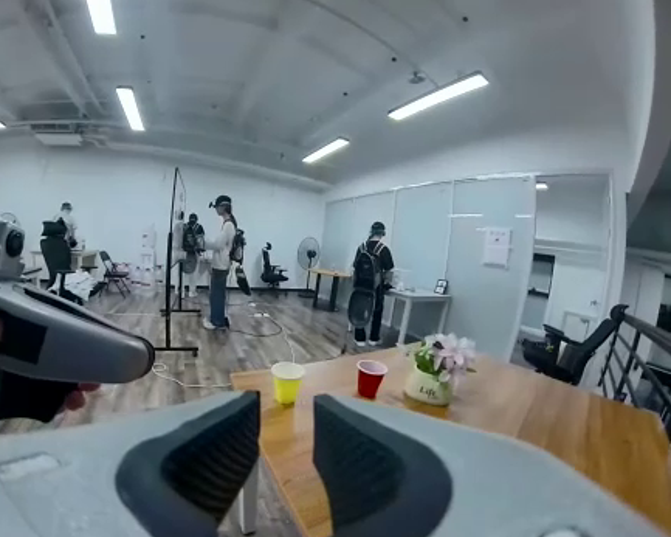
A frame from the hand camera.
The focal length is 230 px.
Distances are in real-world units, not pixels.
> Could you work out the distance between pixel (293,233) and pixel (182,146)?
3.13 meters
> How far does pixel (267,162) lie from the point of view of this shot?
4.85 meters
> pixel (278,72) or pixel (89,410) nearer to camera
Pixel (89,410)
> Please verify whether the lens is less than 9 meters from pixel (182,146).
Yes
